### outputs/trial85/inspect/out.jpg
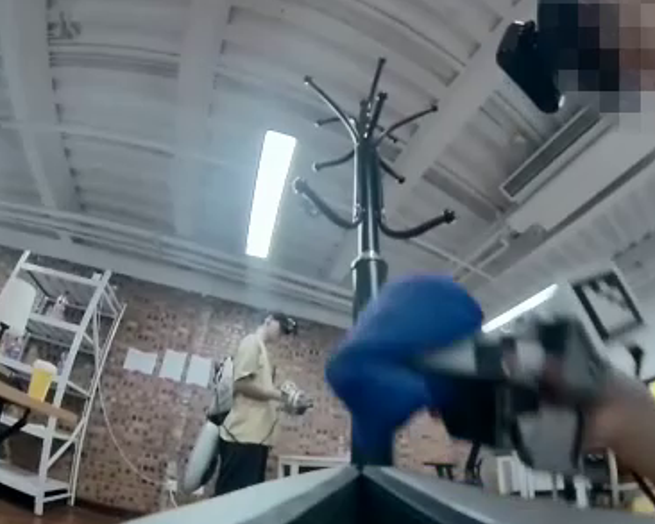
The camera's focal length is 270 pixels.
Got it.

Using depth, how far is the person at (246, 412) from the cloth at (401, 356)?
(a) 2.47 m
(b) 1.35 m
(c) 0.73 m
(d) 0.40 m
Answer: b
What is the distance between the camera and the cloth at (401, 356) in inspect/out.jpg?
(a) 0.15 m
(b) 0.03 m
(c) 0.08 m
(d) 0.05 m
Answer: a
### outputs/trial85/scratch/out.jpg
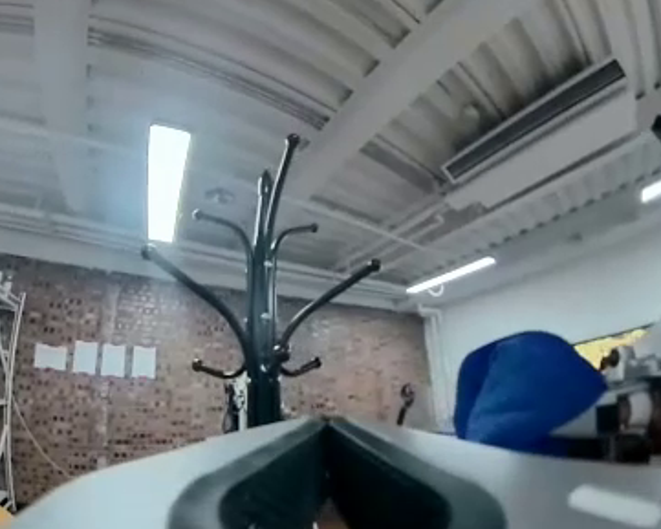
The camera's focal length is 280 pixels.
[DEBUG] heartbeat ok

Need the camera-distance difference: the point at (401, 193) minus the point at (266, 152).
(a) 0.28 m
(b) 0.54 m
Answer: b
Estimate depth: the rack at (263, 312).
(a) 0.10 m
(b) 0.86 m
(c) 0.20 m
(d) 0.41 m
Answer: d
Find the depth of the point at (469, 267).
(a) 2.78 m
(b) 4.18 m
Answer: a
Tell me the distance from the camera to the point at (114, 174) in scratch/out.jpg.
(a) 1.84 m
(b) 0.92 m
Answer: a
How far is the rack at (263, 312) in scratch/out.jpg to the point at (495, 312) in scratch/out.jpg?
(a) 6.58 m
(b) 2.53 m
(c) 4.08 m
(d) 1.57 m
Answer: c
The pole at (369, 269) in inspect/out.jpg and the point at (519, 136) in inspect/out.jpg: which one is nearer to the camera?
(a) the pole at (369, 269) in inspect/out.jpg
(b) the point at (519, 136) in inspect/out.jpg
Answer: a
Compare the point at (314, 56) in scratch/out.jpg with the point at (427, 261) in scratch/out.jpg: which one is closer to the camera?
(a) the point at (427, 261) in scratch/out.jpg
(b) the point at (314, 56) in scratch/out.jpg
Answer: b
